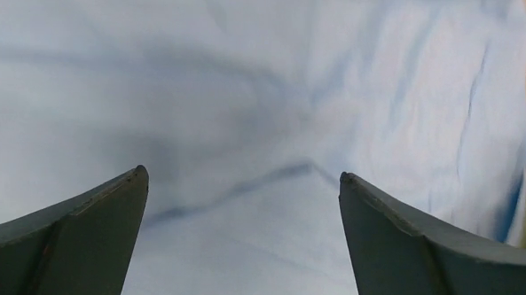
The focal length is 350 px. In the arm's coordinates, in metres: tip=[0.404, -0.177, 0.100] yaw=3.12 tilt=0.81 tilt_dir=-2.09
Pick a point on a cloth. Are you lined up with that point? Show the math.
Cloth: pixel (254, 67)
Spot straight below the gripper: (190, 141)
Gap right in the image: about 0.045 m
Gap up in the image: about 0.047 m
Image right, in the arm's axes = (cos(yaw), sin(yaw)) = (cos(3.12), sin(3.12)) = (-1.000, 0.022)
Image up, in the arm's axes = (-sin(yaw), cos(yaw)) = (-0.022, -1.000)
Move = gap right * image right + gap up * image up = 0.045 * (-1.000, 0.022) + 0.047 * (-0.022, -1.000) = (-0.046, -0.046) m
New position = tip + move = (0.404, -0.177) + (-0.046, -0.046) = (0.358, -0.223) m
Distance to move = sqrt((-0.046)^2 + (-0.046)^2) = 0.065 m
Lined up (within 0.02 m)? 0.065 >= 0.02, so no
